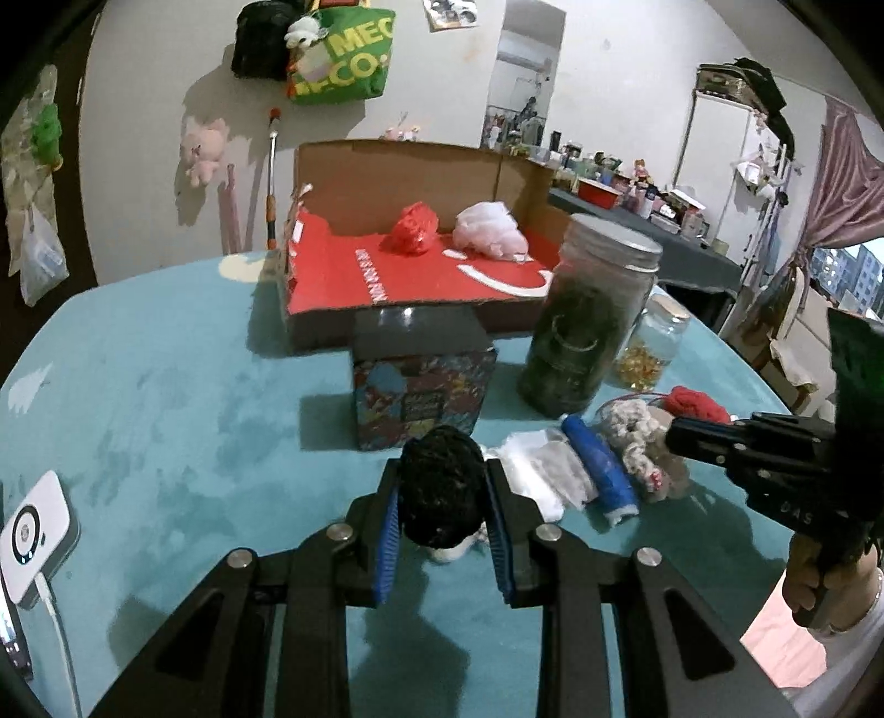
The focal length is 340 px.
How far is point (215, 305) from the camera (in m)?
0.266
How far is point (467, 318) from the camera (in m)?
0.171
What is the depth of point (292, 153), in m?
0.932
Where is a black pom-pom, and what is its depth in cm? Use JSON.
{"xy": [443, 464], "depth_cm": 10.6}
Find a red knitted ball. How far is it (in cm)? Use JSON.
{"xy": [683, 402], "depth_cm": 22.3}
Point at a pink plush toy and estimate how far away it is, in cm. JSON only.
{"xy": [204, 143], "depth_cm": 70.5}
